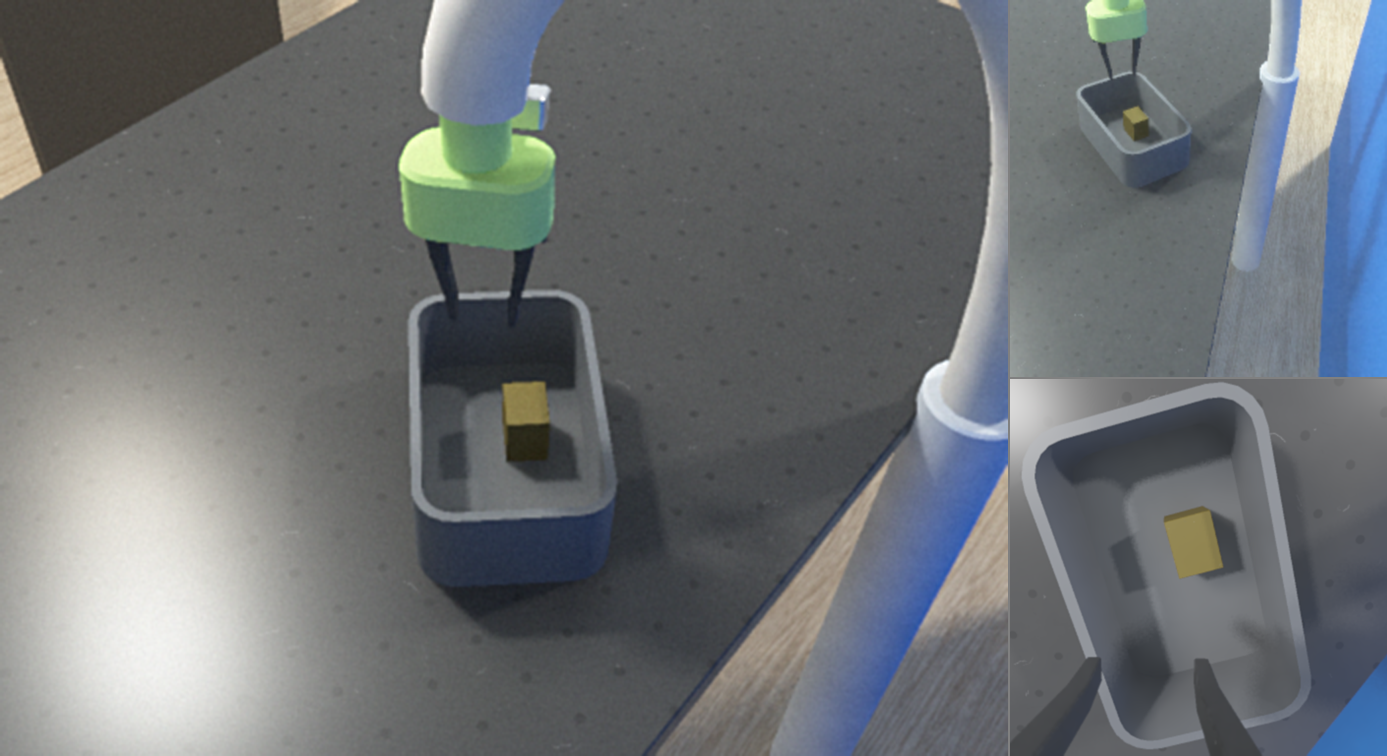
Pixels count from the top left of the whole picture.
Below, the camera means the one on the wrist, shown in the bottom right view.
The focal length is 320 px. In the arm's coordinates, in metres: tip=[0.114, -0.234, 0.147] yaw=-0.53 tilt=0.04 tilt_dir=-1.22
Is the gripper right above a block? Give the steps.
Block: pixel (1192, 541)
Where the gripper would land: (1156, 567)
Gap right in the picture ~ 0.027 m
Gap up in the picture ~ 0.032 m
Picture right, in the arm's axes = (cos(yaw), sin(yaw)) = (cos(-0.53), sin(-0.53)) = (0.863, -0.506)
Picture up, in the arm's axes = (-sin(yaw), cos(yaw)) = (0.506, 0.863)
Move = gap right * picture right + gap up * picture up = 0.027 * (0.863, -0.506) + 0.032 * (0.506, 0.863) = (0.039, 0.014) m
Goal = tip + move = (0.114, -0.234) + (0.039, 0.014) = (0.153, -0.220) m
Distance to move = sqrt(0.039**2 + 0.014**2) = 0.041 m
Lined up (within 0.02 m)? 0.041 >= 0.02, so no
